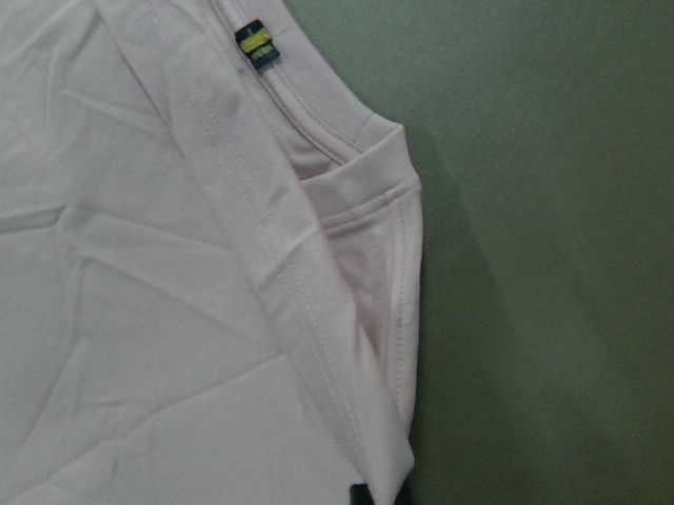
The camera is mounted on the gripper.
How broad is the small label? 0.013m.
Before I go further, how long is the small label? 0.018m.
